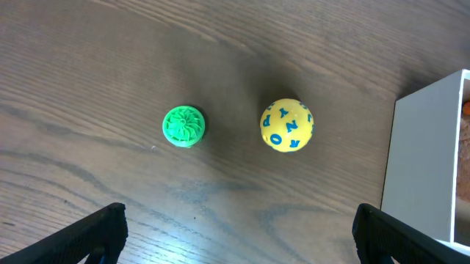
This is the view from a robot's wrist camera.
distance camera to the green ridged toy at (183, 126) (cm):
29.0
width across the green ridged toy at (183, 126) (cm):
5.2
